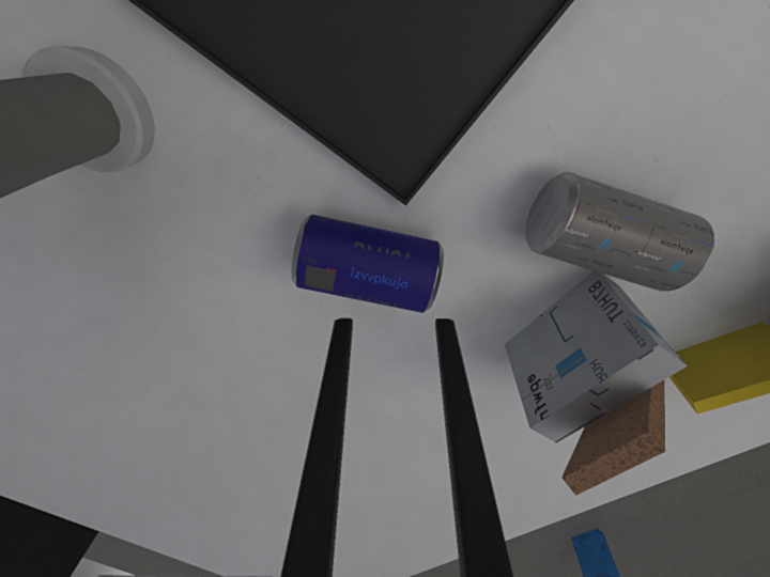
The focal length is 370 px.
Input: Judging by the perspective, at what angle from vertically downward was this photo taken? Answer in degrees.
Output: Roughly 34 deg.
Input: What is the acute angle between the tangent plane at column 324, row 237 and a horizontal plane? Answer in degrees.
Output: Roughly 56 deg.
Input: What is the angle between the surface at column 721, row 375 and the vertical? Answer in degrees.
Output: Roughly 0 deg.
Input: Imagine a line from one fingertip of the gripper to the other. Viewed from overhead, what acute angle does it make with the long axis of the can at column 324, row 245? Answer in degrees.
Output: Roughly 12 deg.
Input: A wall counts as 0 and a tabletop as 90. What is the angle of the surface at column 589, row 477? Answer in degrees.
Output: Roughly 48 deg.
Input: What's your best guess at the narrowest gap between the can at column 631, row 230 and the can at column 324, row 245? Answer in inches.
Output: Roughly 2.7 in.
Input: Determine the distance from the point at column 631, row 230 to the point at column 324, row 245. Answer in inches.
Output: Roughly 9.0 in.
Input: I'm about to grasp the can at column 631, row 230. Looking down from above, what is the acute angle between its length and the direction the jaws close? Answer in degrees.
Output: Roughly 17 deg.
